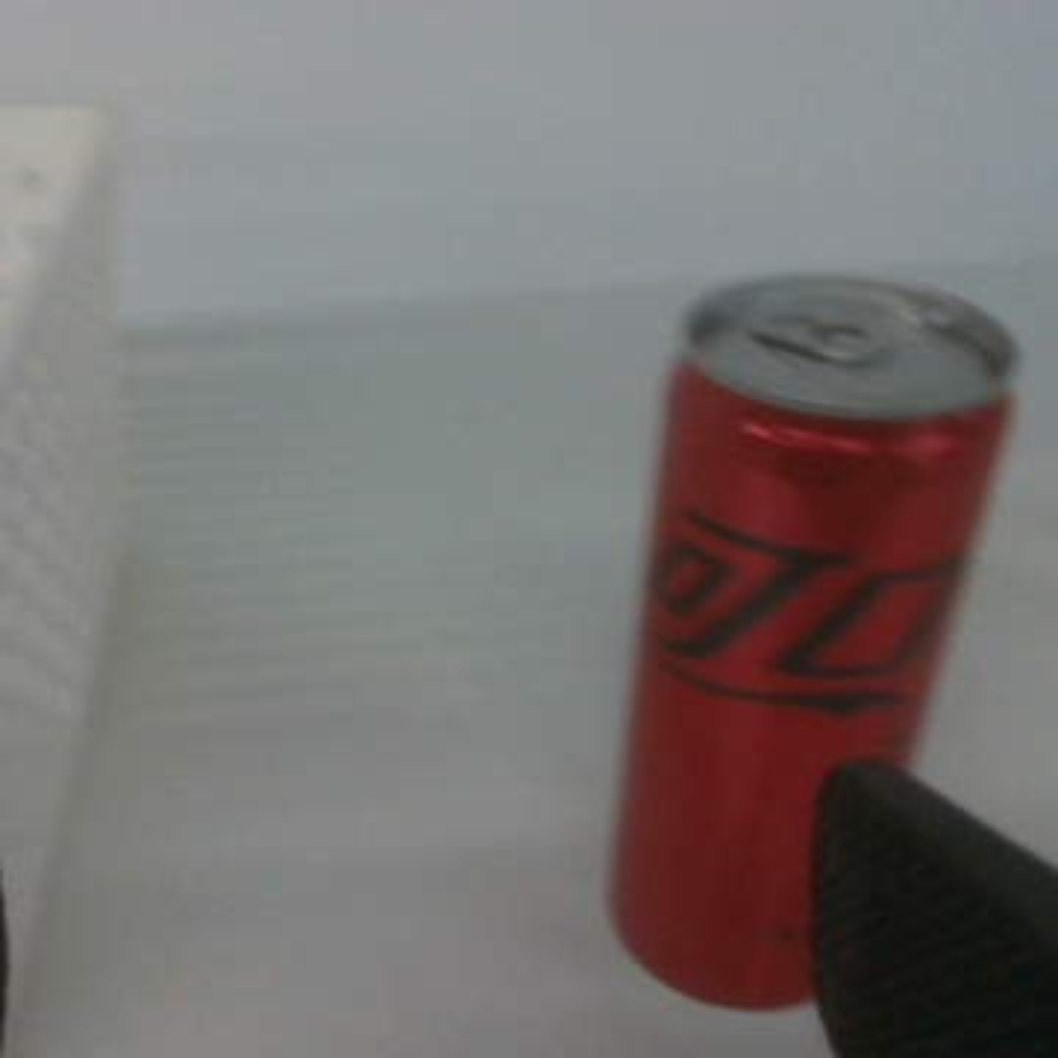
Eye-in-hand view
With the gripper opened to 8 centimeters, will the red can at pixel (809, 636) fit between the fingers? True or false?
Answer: True
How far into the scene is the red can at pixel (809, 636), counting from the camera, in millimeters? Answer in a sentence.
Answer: The red can at pixel (809, 636) lies at roughly 227 millimeters from the camera.
